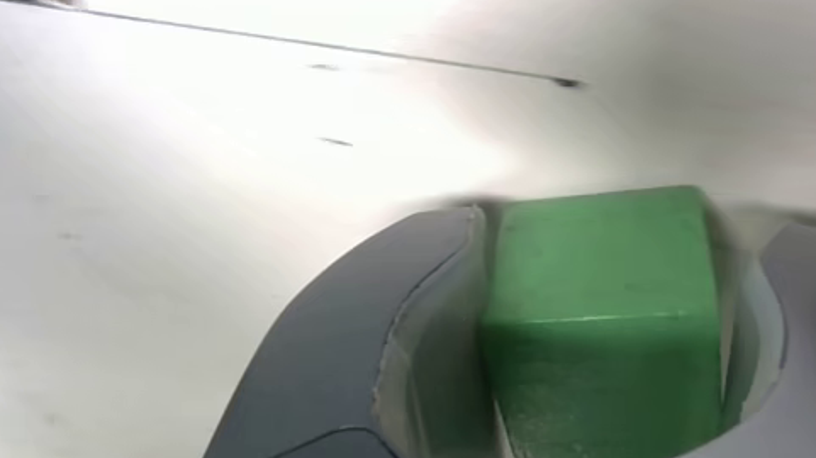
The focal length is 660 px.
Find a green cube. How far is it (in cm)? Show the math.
Location: (599, 326)
Opposite edges: (482, 342), (718, 320)
Size in the image = √((718 − 482)² + (342 − 320)²) = 237 px
True size ≈ 4.0 cm
Distance from the camera = focal length × true size ÷ size in the image = 660 × 4.0 ÷ 237 = 11.1 cm
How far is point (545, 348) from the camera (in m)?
0.115
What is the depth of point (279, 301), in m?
0.175
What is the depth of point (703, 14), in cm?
12.0
